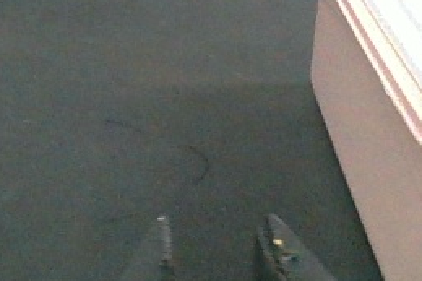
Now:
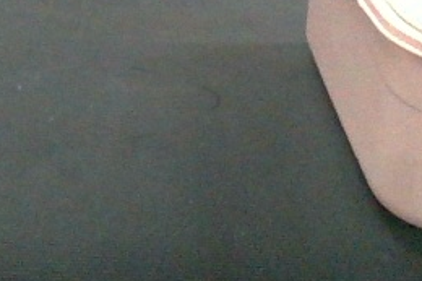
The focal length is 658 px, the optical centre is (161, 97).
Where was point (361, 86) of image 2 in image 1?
[380, 177]
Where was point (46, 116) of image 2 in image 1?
[1, 190]
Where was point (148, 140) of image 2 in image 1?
[122, 224]
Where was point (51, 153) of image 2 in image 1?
[4, 245]
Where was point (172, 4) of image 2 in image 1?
[156, 30]
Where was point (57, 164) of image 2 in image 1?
[11, 262]
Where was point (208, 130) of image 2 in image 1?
[194, 209]
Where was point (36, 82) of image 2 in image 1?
out of view
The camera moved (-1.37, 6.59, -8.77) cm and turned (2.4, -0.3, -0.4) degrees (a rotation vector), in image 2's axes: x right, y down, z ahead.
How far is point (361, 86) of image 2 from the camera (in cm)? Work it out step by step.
Same point in image 1: (380, 177)
Lens distortion: small
Without the rotation = (380, 177) rotated by (-2.4, 0.3, 0.4) degrees = (385, 207)
Disparity in y = 207 - 86 = 121 px
Pixels from centre = 207 - 97 = 110 px
Depth = (focal length × move down - pixels from centre × move ahead) / disparity = (658 × 6.59 - 110 × (-8.77)) / 121 = (4336.22 - (-964.7)) / 121 = 5300.92 / 121 = 43.8 cm
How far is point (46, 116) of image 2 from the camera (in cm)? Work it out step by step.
Same point in image 1: (1, 190)
Lens distortion: small
Without the rotation = (1, 190) rotated by (-2.4, 0.3, 0.4) degrees = (3, 217)
Disparity in y = 217 - 116 = 101 px
Pixels from centre = 217 - 97 = 120 px
Depth = (focal length × move down - pixels from centre × move ahead) / disparity = (658 × 6.59 - 120 × (-8.77)) / 101 = (4336.22 - (-1052.4)) / 101 = 5388.62 / 101 = 53.4 cm
